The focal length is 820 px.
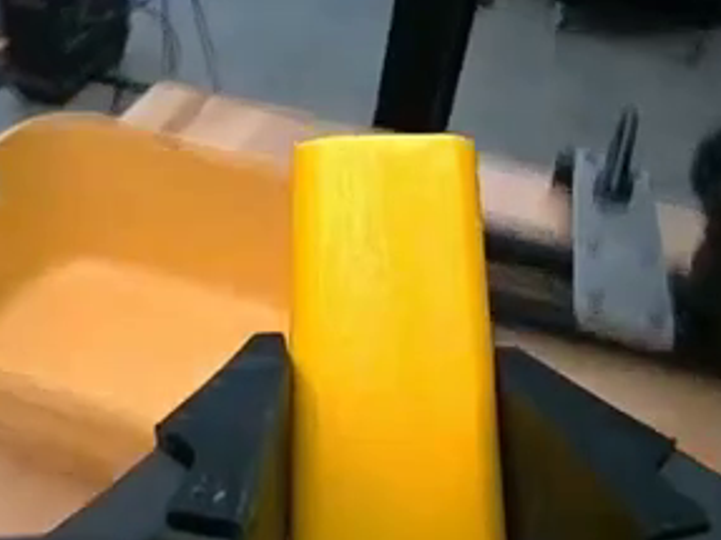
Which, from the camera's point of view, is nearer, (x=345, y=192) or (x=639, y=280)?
(x=345, y=192)

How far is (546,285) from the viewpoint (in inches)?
17.39

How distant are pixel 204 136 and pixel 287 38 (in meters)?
2.284

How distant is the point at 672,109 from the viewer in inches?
108.71

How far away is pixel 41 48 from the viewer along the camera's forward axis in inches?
82.79

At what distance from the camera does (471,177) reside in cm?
11.0

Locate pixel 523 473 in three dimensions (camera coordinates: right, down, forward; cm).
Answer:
(1.7, 2.2, 8.8)

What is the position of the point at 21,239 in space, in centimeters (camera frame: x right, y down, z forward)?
(-16.1, -1.4, 37.6)

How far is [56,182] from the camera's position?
0.381 meters

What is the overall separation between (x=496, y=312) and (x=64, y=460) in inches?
8.82

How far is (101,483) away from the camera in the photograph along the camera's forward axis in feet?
1.036

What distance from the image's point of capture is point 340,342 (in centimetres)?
10.2

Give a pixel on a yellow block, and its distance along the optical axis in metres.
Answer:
(388, 405), 0.098 metres

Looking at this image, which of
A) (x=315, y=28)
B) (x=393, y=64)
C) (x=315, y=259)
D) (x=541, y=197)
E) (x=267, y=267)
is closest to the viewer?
(x=315, y=259)

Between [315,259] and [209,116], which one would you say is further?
[209,116]

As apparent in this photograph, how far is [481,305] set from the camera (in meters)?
0.103

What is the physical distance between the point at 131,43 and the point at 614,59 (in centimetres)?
175.2

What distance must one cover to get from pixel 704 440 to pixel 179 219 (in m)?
0.269
